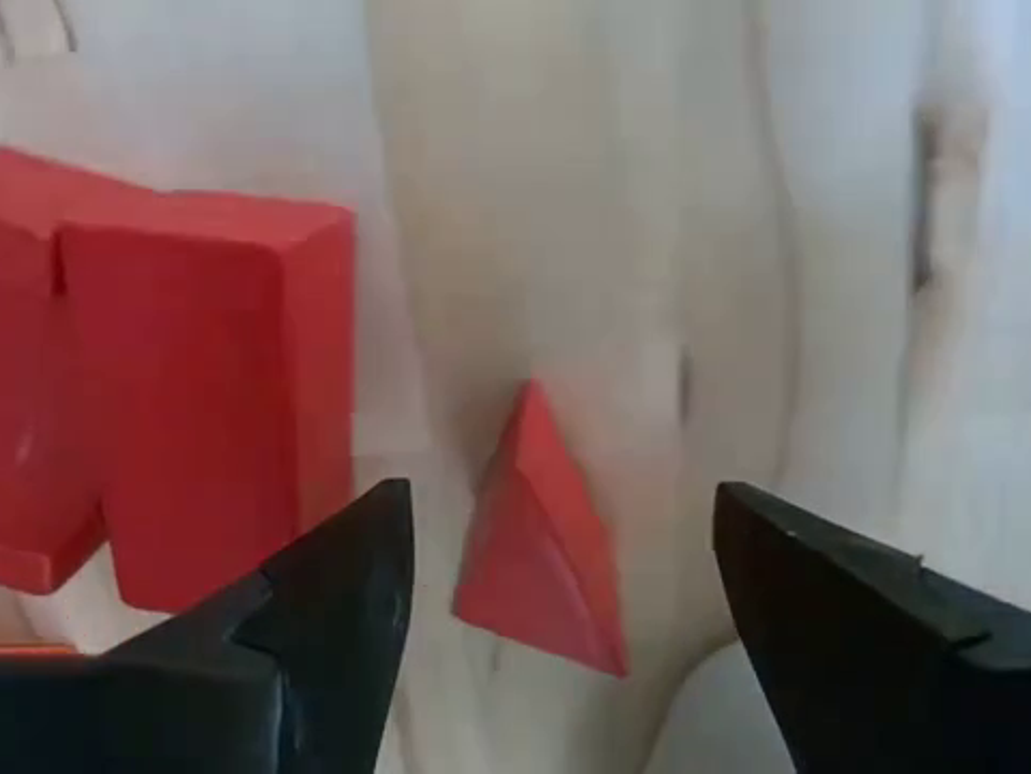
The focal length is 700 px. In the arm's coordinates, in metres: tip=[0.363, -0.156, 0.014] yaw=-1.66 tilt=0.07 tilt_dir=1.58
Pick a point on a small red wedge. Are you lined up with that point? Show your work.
Small red wedge: at (540, 536)
Where the gripper would land: (573, 490)
Gap right in the image ≈ -0.006 m
Gap up in the image ≈ -0.004 m
Image right, in the arm's axes = (cos(yaw), sin(yaw)) = (cos(-1.66), sin(-1.66)) = (-0.089, -0.996)
Image up, in the arm's axes = (-sin(yaw), cos(yaw)) = (0.996, -0.089)
Move = gap right * image right + gap up * image up = -0.006 * (-0.089, -0.996) + (-0.004) * (0.996, -0.089) = (-0.003, 0.006) m
Goal = tip + move = (0.363, -0.156) + (-0.003, 0.006) = (0.360, -0.150) m
Distance to move = sqrt((-0.003)^2 + 0.006^2) = 0.007 m
Lined up (within 0.02 m)? 0.007 < 0.02, so yes
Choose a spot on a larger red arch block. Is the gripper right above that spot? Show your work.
Larger red arch block: at (110, 377)
Where the gripper would land: (573, 490)
Gap right in the image ≈ -0.063 m
Gap up in the image ≈ 0.024 m
Image right, in the arm's axes = (cos(yaw), sin(yaw)) = (cos(-1.66), sin(-1.66)) = (-0.089, -0.996)
Image up, in the arm's axes = (-sin(yaw), cos(yaw)) = (0.996, -0.089)
Move = gap right * image right + gap up * image up = -0.063 * (-0.089, -0.996) + 0.024 * (0.996, -0.089) = (0.030, 0.061) m
Goal = tip + move = (0.363, -0.156) + (0.030, 0.061) = (0.393, -0.095) m
Distance to move = sqrt(0.030^2 + 0.061^2) = 0.068 m
Lined up (within 0.02 m)? 0.068 >= 0.02, so no
